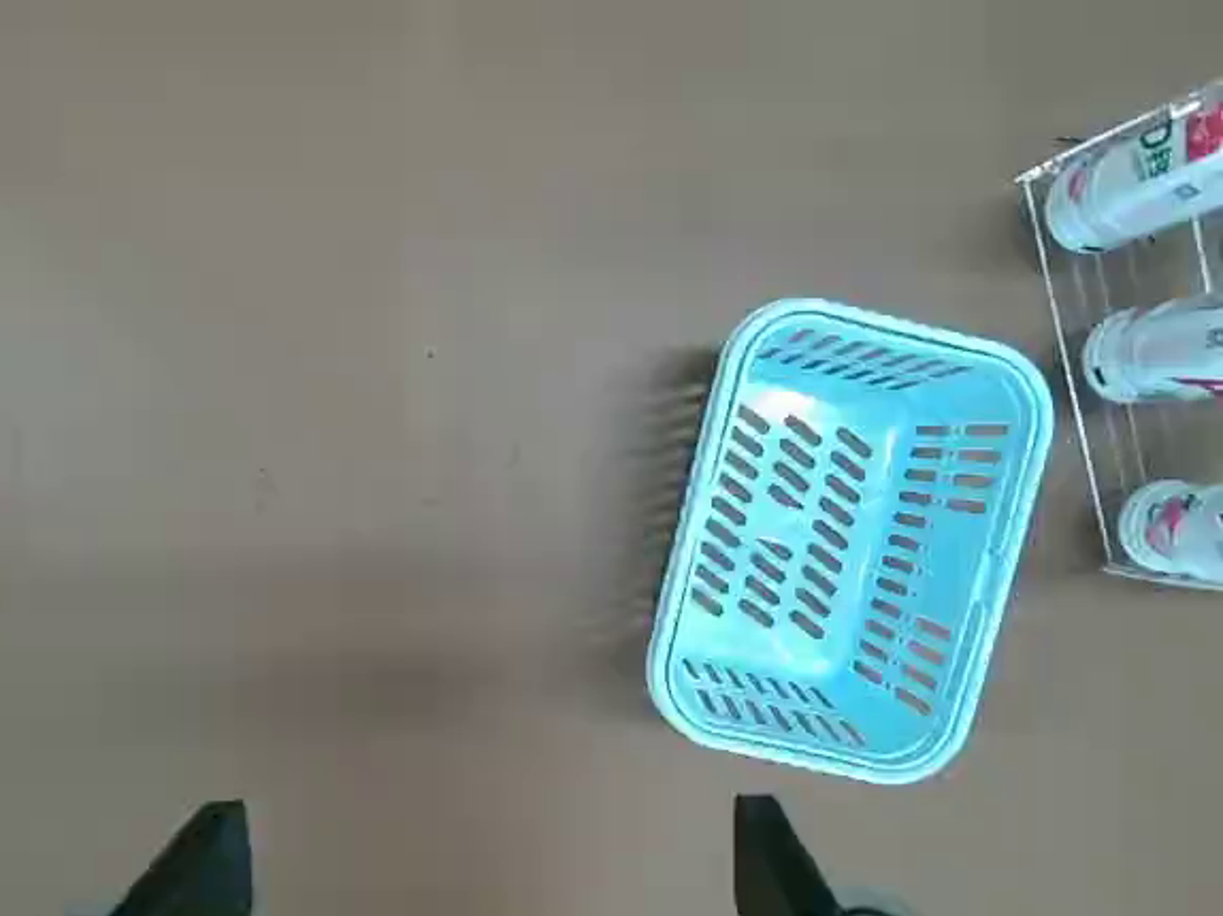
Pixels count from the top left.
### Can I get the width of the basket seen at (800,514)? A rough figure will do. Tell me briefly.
20 cm or so.

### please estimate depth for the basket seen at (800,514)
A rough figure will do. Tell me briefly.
63 cm or so.

